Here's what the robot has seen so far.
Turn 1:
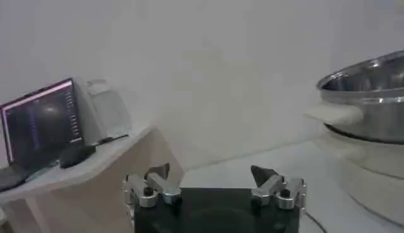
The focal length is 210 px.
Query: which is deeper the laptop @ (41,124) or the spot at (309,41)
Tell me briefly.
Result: The laptop @ (41,124) lies farther out.
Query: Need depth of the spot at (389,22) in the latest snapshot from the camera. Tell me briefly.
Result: It's about 0.548 m away.
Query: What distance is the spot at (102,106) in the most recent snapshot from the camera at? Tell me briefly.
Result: 0.725 m from the camera.
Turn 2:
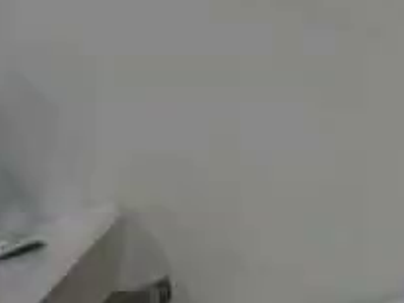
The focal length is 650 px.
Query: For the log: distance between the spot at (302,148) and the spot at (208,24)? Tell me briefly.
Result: Roughly 0.163 m.
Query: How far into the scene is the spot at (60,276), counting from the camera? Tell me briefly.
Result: Roughly 0.567 m from the viewpoint.
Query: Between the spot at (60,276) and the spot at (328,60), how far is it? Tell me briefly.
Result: Roughly 0.328 m in a straight line.
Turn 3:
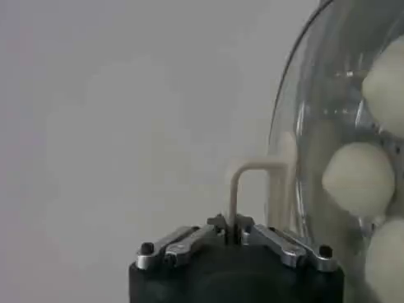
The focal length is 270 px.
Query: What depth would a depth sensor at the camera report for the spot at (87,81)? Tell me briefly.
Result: About 0.459 m.
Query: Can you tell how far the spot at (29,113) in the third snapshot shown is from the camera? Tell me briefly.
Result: Its depth is about 0.477 m.
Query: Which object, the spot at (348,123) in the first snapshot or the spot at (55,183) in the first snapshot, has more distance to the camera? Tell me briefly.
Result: It's the spot at (55,183) in the first snapshot.
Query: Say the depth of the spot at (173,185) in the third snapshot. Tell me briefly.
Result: Roughly 0.493 m.
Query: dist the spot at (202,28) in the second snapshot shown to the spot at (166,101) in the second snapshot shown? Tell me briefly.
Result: I'd say 0.088 m.
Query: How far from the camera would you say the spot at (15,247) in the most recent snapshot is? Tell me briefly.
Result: It's roughly 0.522 m from the lens.
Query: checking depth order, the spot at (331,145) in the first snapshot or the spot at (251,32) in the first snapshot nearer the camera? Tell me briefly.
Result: That would be the spot at (331,145) in the first snapshot.
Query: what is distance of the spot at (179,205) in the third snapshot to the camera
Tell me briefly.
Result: It's roughly 0.499 m from the lens.
